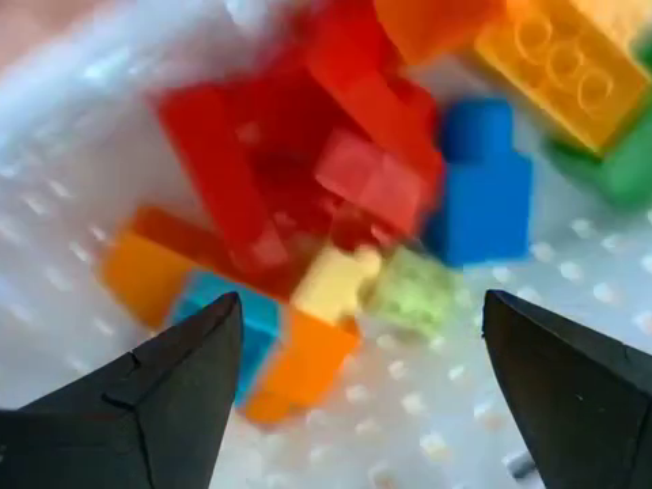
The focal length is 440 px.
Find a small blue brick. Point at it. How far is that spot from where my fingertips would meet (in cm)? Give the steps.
Where the fingertips would meet: at (373, 319), depth: about 10.9 cm
Small blue brick: at (476, 232), depth: about 15.9 cm
Ahead = object depth - fingertip depth = 15.9 - 10.9 = 5.0 cm
Right of the fingertips: about 4.2 cm
Down from the fingertips: about -2.3 cm
Total distance = sqrt(ahead^2 + right^2 + down^2) = sqrt(5.0^2 + 4.2^2 + (-2.3)^2) = 6.9 cm
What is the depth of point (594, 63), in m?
0.15
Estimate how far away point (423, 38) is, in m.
0.13
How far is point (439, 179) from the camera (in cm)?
14.7
